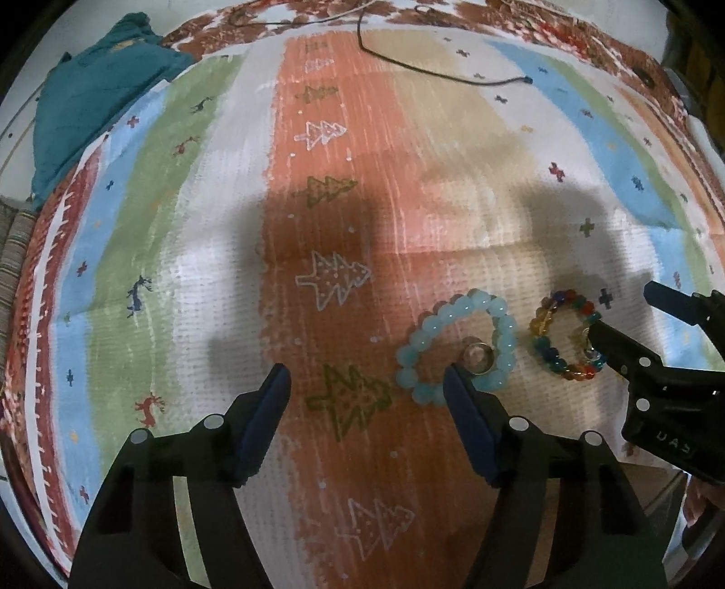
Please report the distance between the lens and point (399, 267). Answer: 6.2 inches.
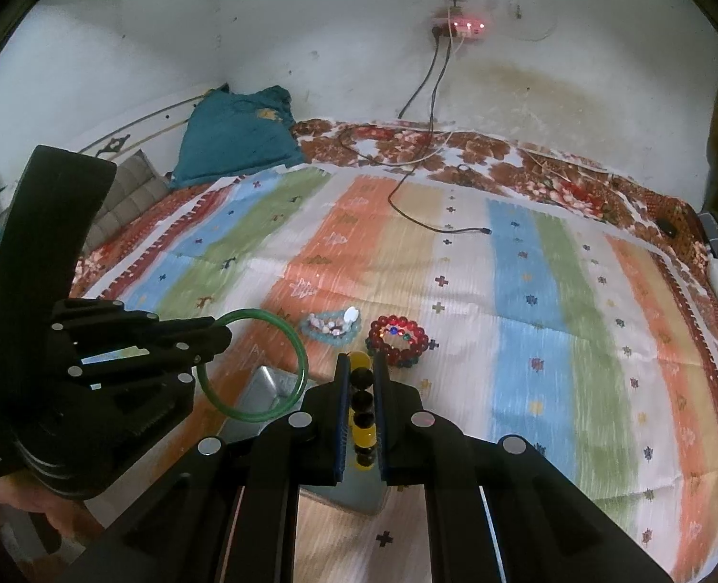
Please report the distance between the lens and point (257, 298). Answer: 15.5 inches.
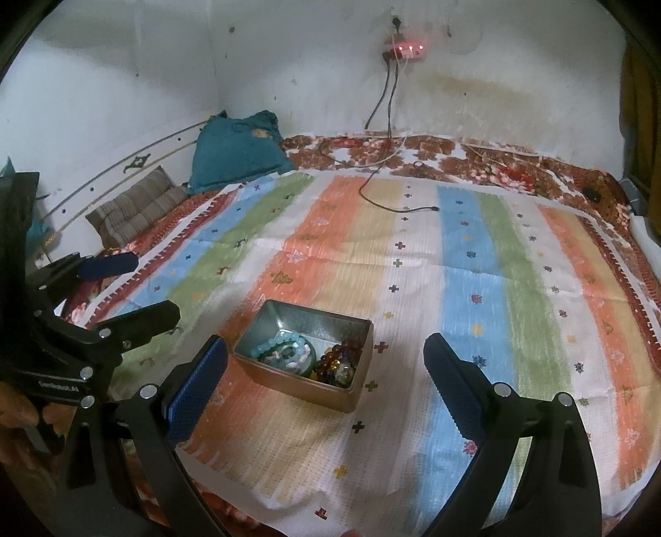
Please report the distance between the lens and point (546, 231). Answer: 18.5 inches.
